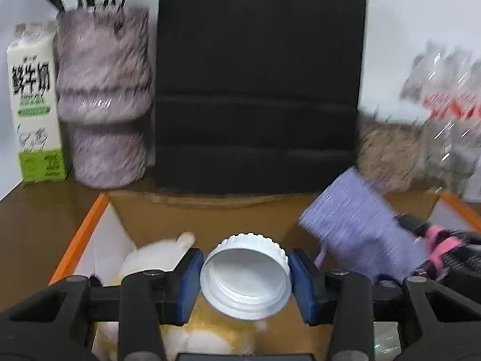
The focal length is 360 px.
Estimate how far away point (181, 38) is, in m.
0.40
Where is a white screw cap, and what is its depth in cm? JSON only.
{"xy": [245, 274], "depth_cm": 13.6}
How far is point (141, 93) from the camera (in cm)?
44.1
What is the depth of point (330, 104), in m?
0.43
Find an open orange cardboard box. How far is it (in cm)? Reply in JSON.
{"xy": [78, 236], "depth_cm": 22.8}
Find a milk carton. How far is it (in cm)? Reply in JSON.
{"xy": [36, 102], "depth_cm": 43.0}
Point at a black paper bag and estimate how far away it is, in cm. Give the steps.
Pixel: (260, 65)
Edges: (155, 63), (361, 76)
Apparent size = sqrt((361 - 155)**2 + (76 - 63)**2) = 206 px
Physical size ~ 25.2 cm
Distance from the camera = focal length * physical size / apparent size = 360 * 25.2 / 206 = 44.0 cm
